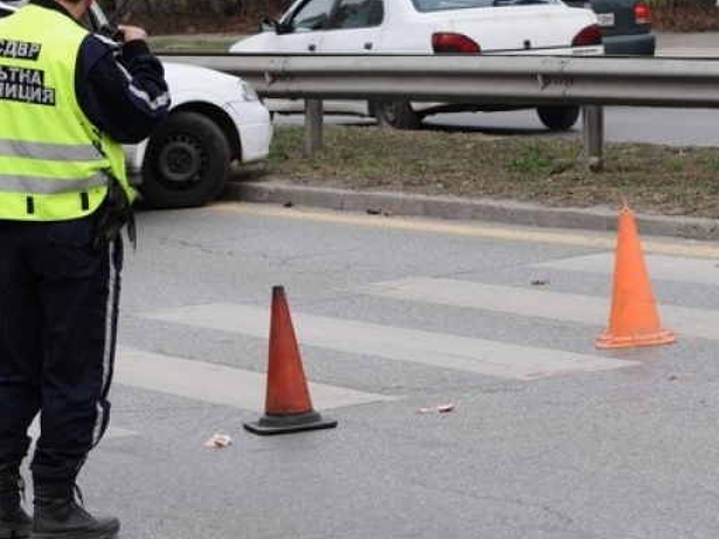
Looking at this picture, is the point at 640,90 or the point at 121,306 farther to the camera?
the point at 640,90

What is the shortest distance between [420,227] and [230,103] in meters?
3.94

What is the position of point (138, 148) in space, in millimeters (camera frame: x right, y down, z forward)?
(-1532, -839, 28544)

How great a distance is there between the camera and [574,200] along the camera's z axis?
26095 millimetres

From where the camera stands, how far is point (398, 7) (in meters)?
38.1

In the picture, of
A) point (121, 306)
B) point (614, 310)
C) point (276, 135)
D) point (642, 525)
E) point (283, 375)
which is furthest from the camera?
point (276, 135)

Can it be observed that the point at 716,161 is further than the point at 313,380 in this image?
Yes

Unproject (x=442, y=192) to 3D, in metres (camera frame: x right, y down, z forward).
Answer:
(0.56, -0.52, 27.78)

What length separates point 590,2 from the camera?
4431 centimetres

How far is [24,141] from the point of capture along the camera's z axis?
12.2 meters

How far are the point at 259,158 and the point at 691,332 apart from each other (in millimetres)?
12083

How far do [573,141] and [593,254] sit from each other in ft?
29.0

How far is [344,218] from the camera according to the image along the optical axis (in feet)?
90.2

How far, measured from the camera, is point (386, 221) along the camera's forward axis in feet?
88.5

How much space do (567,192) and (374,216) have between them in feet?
5.28

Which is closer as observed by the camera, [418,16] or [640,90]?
[640,90]

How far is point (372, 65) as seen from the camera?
105 ft

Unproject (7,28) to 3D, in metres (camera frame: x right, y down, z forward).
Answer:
(-1.05, -0.72, 12.29)

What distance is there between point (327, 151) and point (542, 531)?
20498 mm

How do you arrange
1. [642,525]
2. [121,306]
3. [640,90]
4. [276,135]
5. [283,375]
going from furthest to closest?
1. [276,135]
2. [640,90]
3. [121,306]
4. [283,375]
5. [642,525]

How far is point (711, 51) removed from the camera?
55.1 metres

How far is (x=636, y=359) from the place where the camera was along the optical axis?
17.5 m

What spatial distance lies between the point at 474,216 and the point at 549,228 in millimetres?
1164
